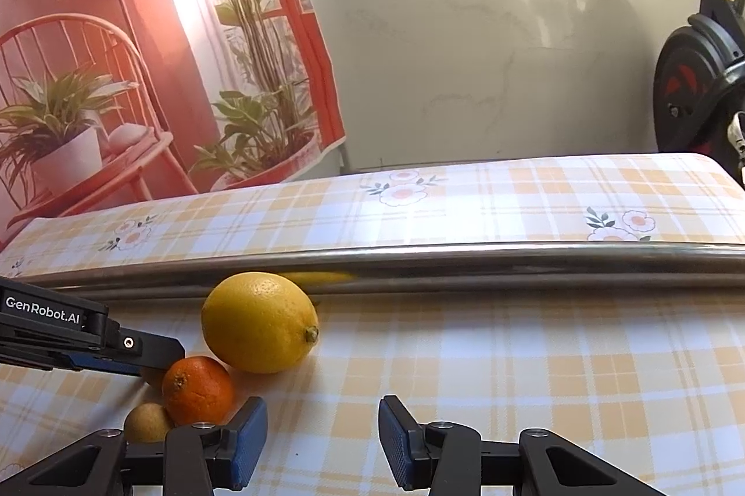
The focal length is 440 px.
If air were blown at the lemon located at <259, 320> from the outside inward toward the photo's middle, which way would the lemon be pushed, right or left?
right
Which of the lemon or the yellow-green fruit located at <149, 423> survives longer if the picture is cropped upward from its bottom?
the lemon
